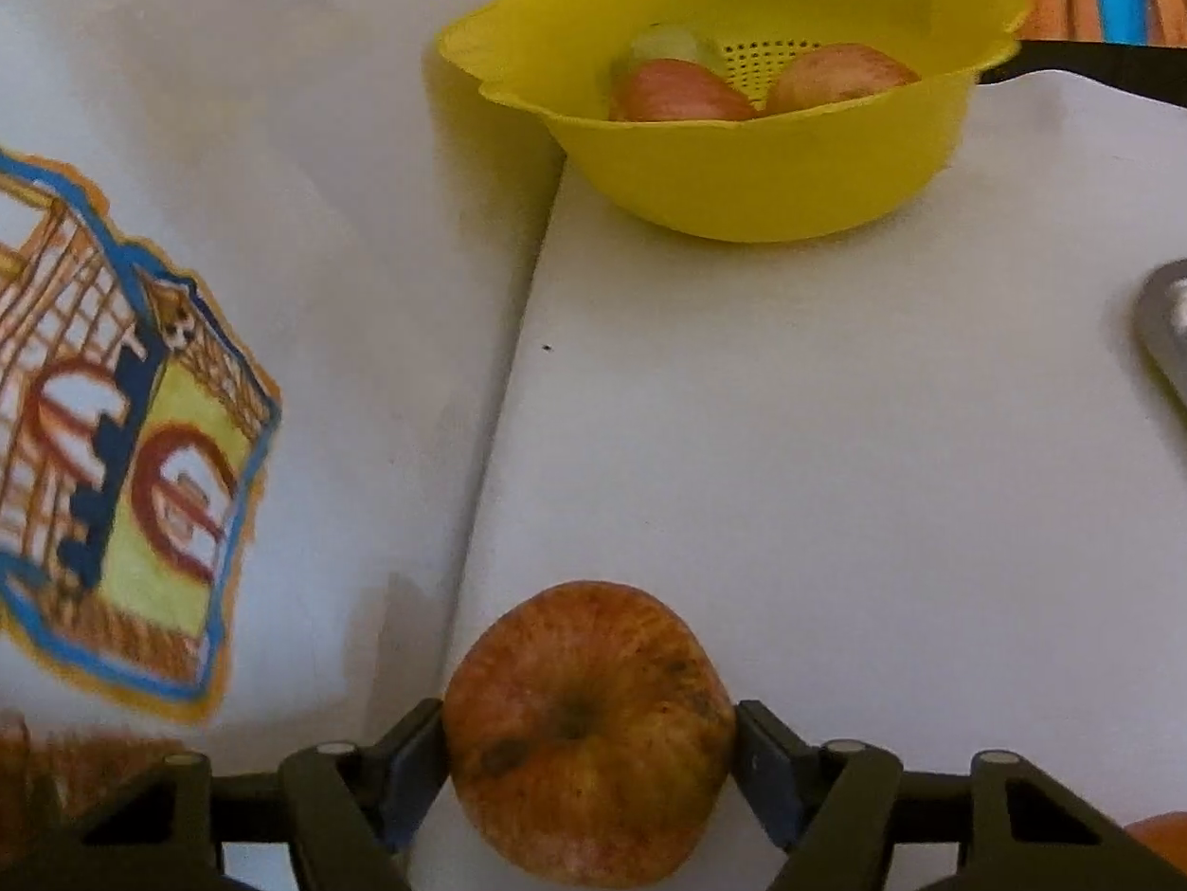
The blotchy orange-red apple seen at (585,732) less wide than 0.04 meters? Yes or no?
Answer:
no
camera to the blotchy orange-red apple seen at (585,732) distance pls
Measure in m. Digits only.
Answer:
0.125
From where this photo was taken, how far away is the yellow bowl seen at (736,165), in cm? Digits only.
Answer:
20.2
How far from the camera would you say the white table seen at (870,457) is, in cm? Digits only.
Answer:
20.0
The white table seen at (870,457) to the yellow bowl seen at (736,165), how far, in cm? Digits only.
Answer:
10.4
